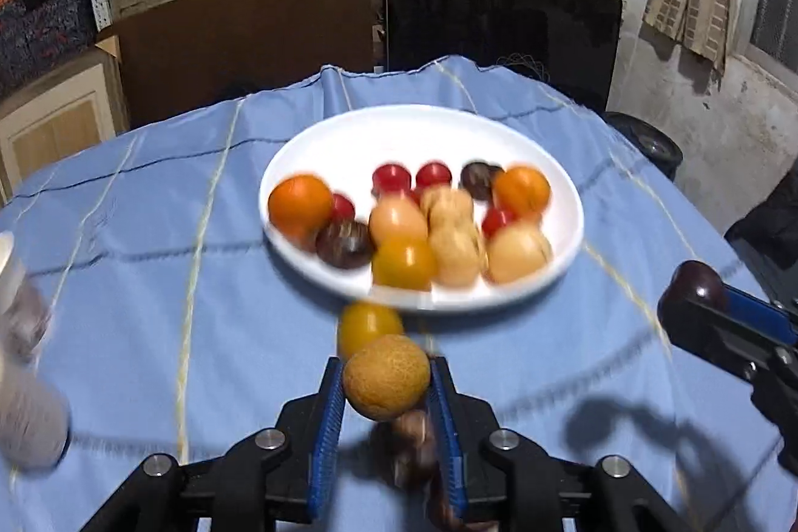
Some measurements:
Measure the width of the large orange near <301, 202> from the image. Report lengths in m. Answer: 0.041
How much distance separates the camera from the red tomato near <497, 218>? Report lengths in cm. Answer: 25.4
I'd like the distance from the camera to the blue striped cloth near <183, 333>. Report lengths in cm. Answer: 22.8
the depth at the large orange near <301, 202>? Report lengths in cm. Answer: 22.9
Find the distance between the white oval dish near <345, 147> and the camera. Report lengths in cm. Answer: 34.4
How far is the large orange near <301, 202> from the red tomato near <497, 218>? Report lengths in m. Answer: 0.135
